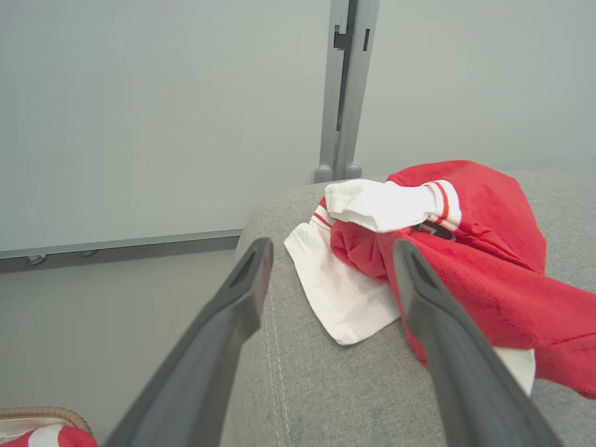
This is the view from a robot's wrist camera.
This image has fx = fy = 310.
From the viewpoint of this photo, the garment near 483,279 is 145 millimetres away.
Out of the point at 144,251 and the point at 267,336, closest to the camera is the point at 267,336.
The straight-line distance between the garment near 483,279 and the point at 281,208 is 250 millimetres.
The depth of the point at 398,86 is 588 millimetres.
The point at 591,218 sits 304 millimetres from the camera.
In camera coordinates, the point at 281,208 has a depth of 364 millimetres.
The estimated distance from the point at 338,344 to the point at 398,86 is 544 millimetres.
